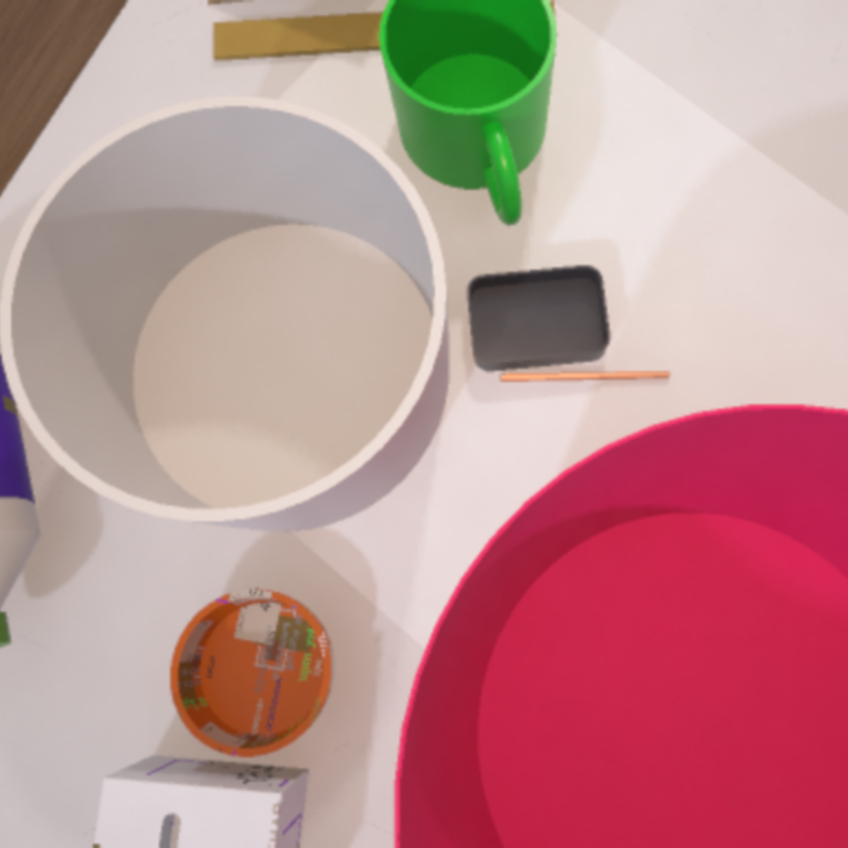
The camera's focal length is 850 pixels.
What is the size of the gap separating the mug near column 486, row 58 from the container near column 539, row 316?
2.1 cm
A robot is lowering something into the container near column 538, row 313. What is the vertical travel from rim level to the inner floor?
1.3 cm
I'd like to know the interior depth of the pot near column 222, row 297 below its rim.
9.6 cm
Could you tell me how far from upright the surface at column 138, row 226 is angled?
3°
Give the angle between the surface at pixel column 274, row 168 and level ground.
88°
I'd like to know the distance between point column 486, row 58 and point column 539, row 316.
14.2 cm
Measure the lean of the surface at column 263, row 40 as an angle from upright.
89°
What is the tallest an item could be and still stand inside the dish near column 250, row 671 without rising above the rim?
2.0 cm
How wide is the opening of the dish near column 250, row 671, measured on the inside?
6.2 cm
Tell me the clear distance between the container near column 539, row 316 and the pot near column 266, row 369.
1.1 cm
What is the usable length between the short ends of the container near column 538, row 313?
6.2 cm
